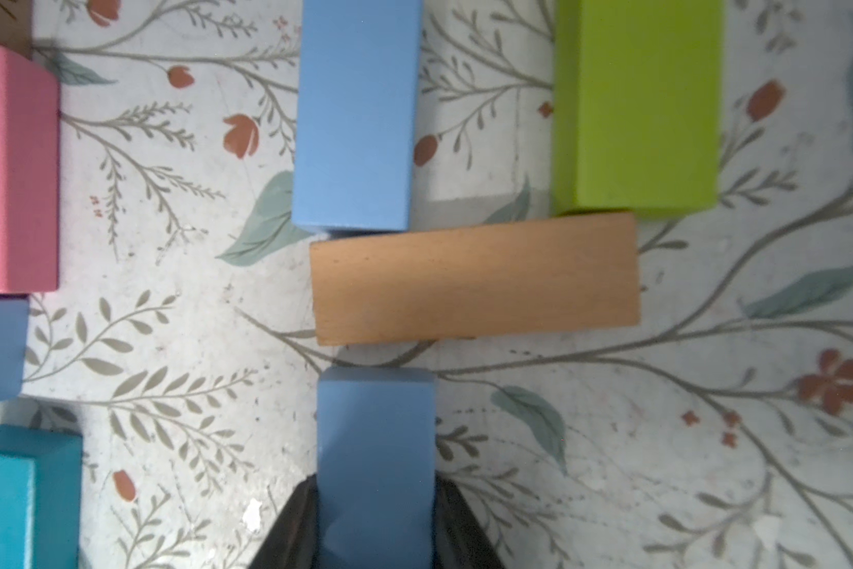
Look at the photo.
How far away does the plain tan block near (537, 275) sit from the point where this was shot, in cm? 7.9 cm.
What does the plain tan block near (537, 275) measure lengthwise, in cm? 7.4 cm.
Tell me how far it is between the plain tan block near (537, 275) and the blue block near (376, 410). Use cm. 4.8 cm.
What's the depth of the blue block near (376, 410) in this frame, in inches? 3.3 in.
